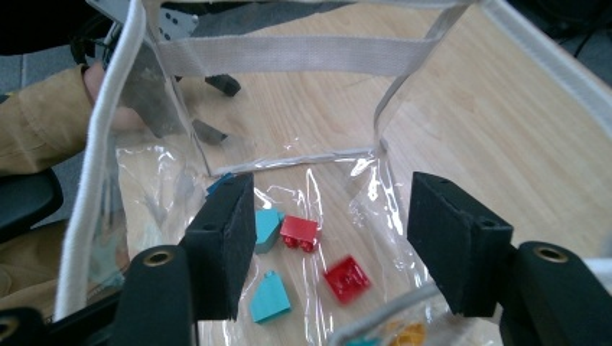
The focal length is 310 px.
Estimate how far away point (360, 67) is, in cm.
22.3
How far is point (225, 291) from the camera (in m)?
0.07
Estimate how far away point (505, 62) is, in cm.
42.3
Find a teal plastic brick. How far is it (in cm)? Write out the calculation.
Position in the image: (270, 306)
Edges: (260, 283), (274, 317)
Span in the image = sqrt((274 - 260)^2 + (317 - 283)^2) = 37 px
True span ≈ 2.9 cm
Distance from the camera = focal length * true span / span in the image = 310 * 2.9 / 37 = 24.3 cm
